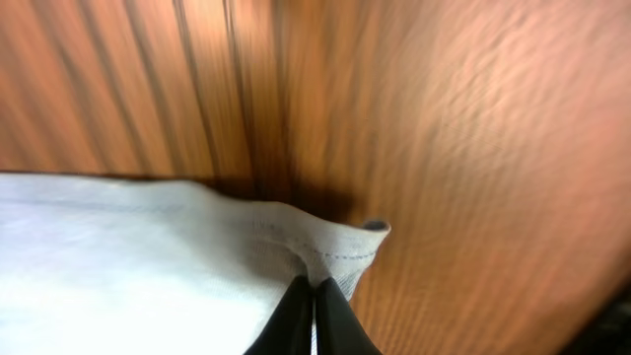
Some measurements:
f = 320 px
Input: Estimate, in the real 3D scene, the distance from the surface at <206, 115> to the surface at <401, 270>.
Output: Roughly 8.9 cm in a straight line.
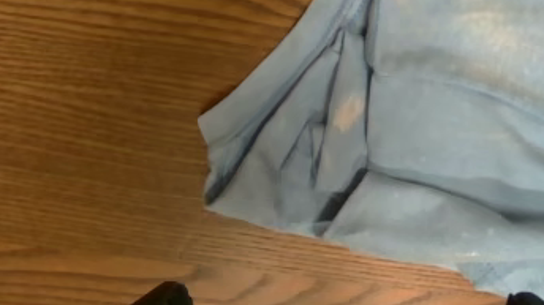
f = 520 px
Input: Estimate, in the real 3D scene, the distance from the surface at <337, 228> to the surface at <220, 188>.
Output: Roughly 6.7 cm in a straight line.
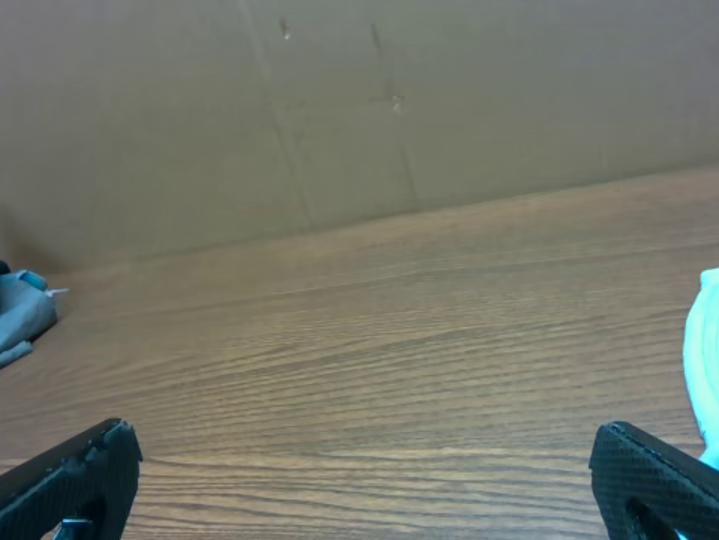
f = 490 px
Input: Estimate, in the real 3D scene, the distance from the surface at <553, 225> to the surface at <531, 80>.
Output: Roughly 16.6 cm in a straight line.
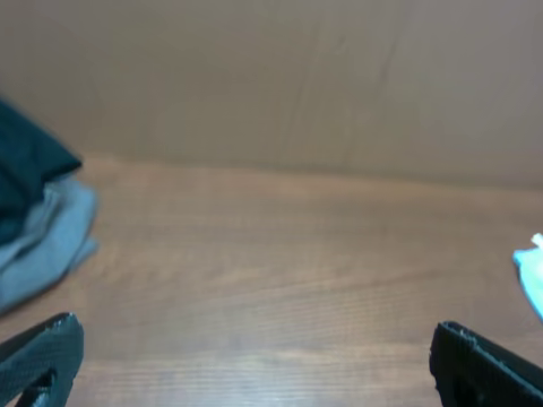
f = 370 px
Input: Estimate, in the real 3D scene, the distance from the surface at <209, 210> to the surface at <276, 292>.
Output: Roughly 17.7 cm in a straight line.
